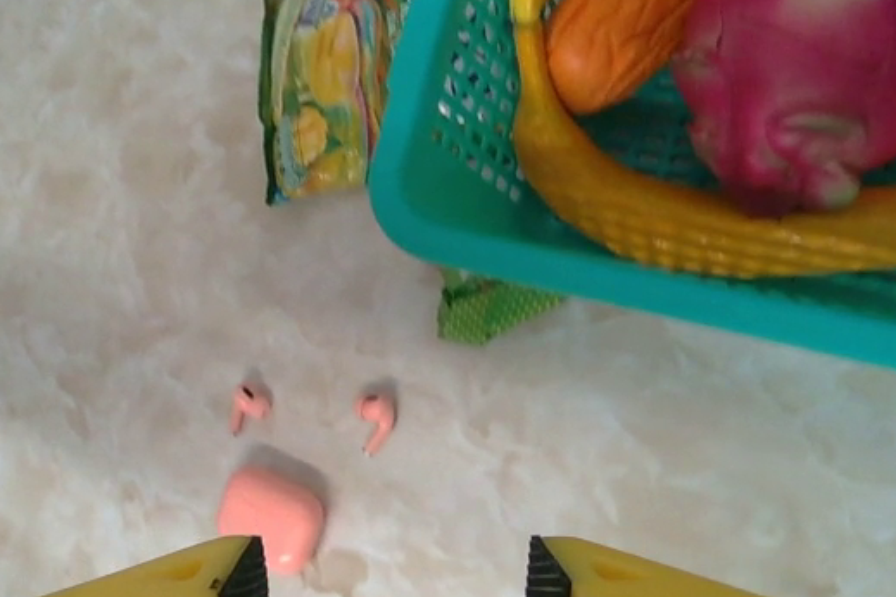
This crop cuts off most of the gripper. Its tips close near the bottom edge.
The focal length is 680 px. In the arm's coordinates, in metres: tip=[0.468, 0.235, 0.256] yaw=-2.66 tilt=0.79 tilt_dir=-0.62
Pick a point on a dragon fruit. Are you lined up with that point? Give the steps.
Dragon fruit: pixel (807, 47)
Where the gripper would land, going straight down: (614, 502)
Gap right in the picture: about 0.083 m
Gap up in the picture: about 0.144 m
Picture right, in the arm's axes = (cos(yaw), sin(yaw)) = (cos(-2.66), sin(-2.66)) = (-0.886, -0.463)
Picture up, in the arm's axes = (-sin(yaw), cos(yaw)) = (0.463, -0.886)
Move = gap right * picture right + gap up * picture up = 0.083 * (-0.886, -0.463) + 0.144 * (0.463, -0.886) = (-0.007, -0.166) m
New position = tip + move = (0.468, 0.235) + (-0.007, -0.166) = (0.461, 0.069) m
Distance to move = sqrt((-0.007)^2 + (-0.166)^2) = 0.166 m
Lined up (within 0.02 m)? 0.166 >= 0.02, so no
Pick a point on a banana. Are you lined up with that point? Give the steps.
Banana: pixel (672, 209)
Where the gripper would land, going straight down: (614, 502)
Gap right in the picture: about 0.037 m
Gap up in the picture: about 0.118 m
Picture right, in the arm's axes = (cos(yaw), sin(yaw)) = (cos(-2.66), sin(-2.66)) = (-0.886, -0.463)
Picture up, in the arm's axes = (-sin(yaw), cos(yaw)) = (0.463, -0.886)
Move = gap right * picture right + gap up * picture up = 0.037 * (-0.886, -0.463) + 0.118 * (0.463, -0.886) = (0.022, -0.122) m
New position = tip + move = (0.468, 0.235) + (0.022, -0.122) = (0.490, 0.113) m
Distance to move = sqrt(0.022^2 + (-0.122)^2) = 0.124 m
Lined up (within 0.02 m)? 0.124 >= 0.02, so no
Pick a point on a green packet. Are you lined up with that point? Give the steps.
Green packet: pixel (492, 306)
Where the gripper would land, going straight down: (614, 502)
Gap right in the picture: about -0.046 m
Gap up in the picture: about 0.091 m
Picture right, in the arm's axes = (cos(yaw), sin(yaw)) = (cos(-2.66), sin(-2.66)) = (-0.886, -0.463)
Picture up, in the arm's axes = (-sin(yaw), cos(yaw)) = (0.463, -0.886)
Move = gap right * picture right + gap up * picture up = -0.046 * (-0.886, -0.463) + 0.091 * (0.463, -0.886) = (0.083, -0.059) m
New position = tip + move = (0.468, 0.235) + (0.083, -0.059) = (0.551, 0.176) m
Distance to move = sqrt(0.083^2 + (-0.059)^2) = 0.102 m
Lined up (within 0.02 m)? 0.102 >= 0.02, so no
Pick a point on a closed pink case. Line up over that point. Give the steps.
Closed pink case: pixel (268, 518)
Where the gripper would land, going straight down: (614, 502)
Gap right in the picture: about -0.170 m
Gap up in the picture: about -0.008 m
Picture right, in the arm's axes = (cos(yaw), sin(yaw)) = (cos(-2.66), sin(-2.66)) = (-0.886, -0.463)
Picture up, in the arm's axes = (-sin(yaw), cos(yaw)) = (0.463, -0.886)
Move = gap right * picture right + gap up * picture up = -0.170 * (-0.886, -0.463) + (-0.008) * (0.463, -0.886) = (0.147, 0.086) m
New position = tip + move = (0.468, 0.235) + (0.147, 0.086) = (0.615, 0.321) m
Distance to move = sqrt(0.147^2 + 0.086^2) = 0.170 m
Lined up before moving (within 0.02 m)? 0.170 >= 0.02, so no
